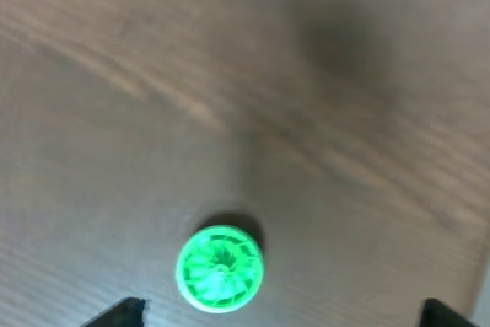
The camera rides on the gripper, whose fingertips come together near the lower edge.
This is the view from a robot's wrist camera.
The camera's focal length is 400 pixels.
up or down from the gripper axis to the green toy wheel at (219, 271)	down
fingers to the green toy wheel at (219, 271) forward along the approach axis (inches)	4.7
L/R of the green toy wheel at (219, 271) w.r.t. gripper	left
